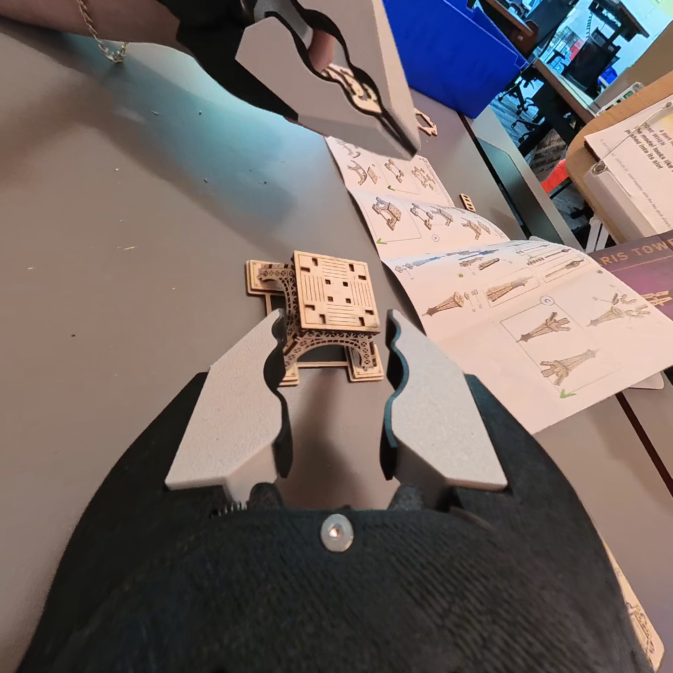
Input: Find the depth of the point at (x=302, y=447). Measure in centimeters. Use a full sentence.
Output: The scene depth at the point at (x=302, y=447) is 14.8 centimetres.
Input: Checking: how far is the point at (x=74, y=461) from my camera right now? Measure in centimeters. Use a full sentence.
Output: The distance between the lens and the point at (x=74, y=461) is 11.0 centimetres.
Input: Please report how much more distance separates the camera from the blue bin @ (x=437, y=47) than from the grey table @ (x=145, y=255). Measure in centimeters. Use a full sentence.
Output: The blue bin @ (x=437, y=47) sits deeper in the scene than the grey table @ (x=145, y=255), by 27.8 centimetres.
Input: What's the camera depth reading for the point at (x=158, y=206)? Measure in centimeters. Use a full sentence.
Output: In this image, the depth of the point at (x=158, y=206) is roughly 17.6 centimetres.
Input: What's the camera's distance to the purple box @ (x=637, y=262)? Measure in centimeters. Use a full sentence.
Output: The estimated depth of the purple box @ (x=637, y=262) from the camera is 23.3 centimetres.
